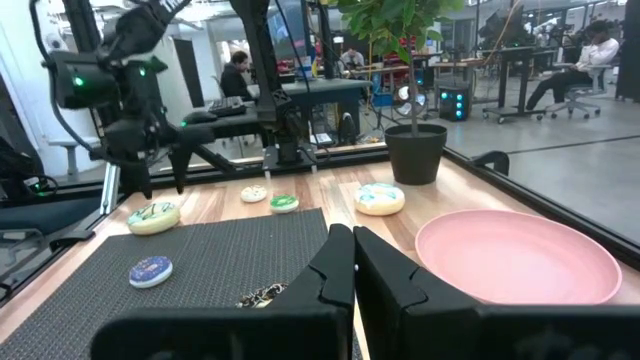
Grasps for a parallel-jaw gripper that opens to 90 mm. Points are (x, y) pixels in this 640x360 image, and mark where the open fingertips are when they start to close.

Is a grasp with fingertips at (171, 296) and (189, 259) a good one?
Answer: No

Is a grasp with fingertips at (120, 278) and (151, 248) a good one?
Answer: No

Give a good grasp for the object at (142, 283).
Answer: [[122, 288], [181, 265]]

